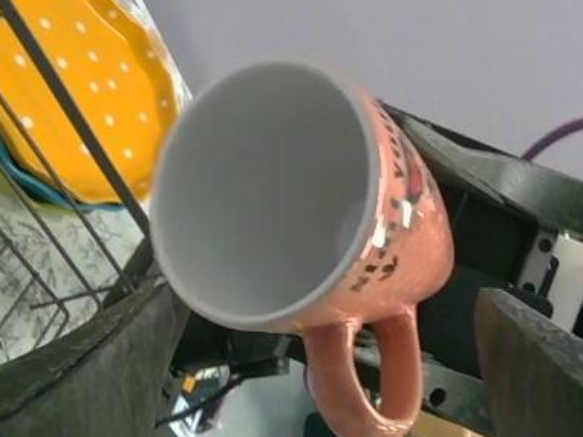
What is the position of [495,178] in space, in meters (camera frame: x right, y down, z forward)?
(0.074, -0.015, 0.234)

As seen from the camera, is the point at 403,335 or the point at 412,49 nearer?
the point at 403,335

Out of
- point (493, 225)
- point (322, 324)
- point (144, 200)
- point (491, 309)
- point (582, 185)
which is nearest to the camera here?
point (491, 309)

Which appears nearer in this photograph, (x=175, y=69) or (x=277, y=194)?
(x=277, y=194)

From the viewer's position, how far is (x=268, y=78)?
160mm

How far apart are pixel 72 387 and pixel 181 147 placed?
84 millimetres

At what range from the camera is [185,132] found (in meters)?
0.163

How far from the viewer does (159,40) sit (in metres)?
0.766

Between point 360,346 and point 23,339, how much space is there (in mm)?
358

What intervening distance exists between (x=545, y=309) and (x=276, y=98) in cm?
16.8

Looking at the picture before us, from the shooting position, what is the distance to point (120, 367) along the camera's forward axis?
10.8cm

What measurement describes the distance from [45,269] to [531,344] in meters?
0.470

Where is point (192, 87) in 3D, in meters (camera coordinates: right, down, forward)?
(-0.123, -0.164, 0.830)

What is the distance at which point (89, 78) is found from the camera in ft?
1.772

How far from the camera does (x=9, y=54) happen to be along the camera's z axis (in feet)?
1.567

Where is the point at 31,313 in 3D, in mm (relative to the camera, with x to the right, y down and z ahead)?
(-189, 70, 491)

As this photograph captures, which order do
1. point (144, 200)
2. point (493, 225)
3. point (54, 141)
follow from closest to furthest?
1. point (493, 225)
2. point (54, 141)
3. point (144, 200)

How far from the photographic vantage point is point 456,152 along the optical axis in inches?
8.53

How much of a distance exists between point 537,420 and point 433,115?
730mm

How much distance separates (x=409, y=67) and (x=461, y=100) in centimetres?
7.5

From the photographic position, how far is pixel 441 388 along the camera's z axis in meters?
0.240

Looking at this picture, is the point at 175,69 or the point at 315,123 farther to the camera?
the point at 175,69

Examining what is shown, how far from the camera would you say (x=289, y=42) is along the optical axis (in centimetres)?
77.6
